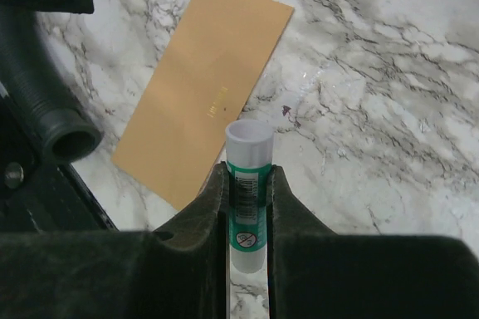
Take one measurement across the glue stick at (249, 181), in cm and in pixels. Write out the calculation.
Real size ~ 6.8 cm
Edges: (249, 120), (249, 272)
Apparent size = 272 - 120 = 152 px
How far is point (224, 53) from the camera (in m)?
0.318
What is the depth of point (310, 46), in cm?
29.5
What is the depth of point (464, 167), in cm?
24.8
